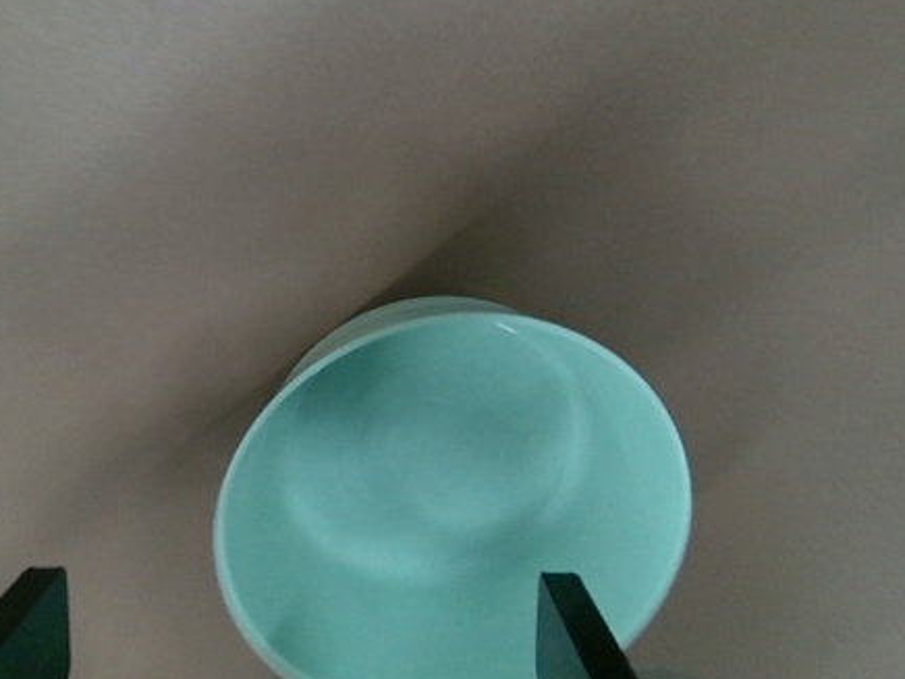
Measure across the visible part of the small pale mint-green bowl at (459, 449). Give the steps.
Real span ≈ 11.5 cm
Edge pixels: (257, 421), (651, 617)
Span in pixels = √((651 - 257)² + (617 - 421)²) = 440 px
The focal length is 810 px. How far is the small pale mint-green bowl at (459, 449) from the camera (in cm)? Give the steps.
Depth = focal length · real span / span in pixels = 810 · 11.5 / 440 = 21.2 cm
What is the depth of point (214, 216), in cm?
21.1
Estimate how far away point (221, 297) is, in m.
0.22
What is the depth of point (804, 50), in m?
0.20
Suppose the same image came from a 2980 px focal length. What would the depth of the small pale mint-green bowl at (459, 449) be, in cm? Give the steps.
Depth = focal length · real span / span in pixels = 2980 · 11.5 / 440 = 77.9 cm
